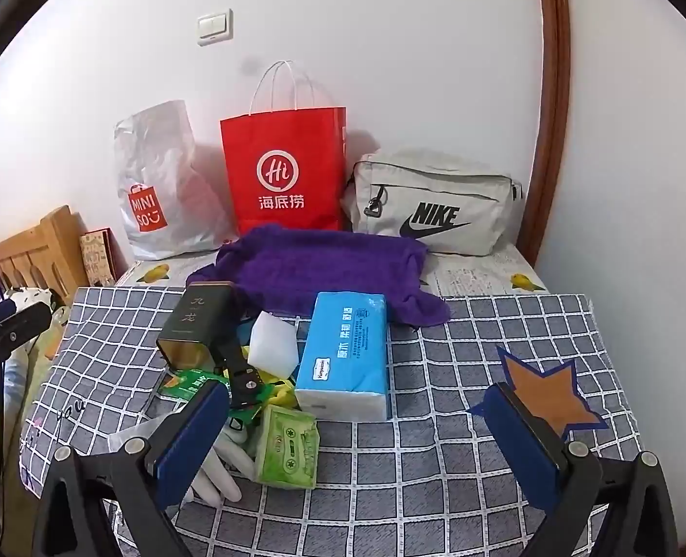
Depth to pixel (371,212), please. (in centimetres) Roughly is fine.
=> 57cm.
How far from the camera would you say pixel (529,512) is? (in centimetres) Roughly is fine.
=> 17cm.
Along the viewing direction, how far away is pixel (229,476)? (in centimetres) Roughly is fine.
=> 21cm.
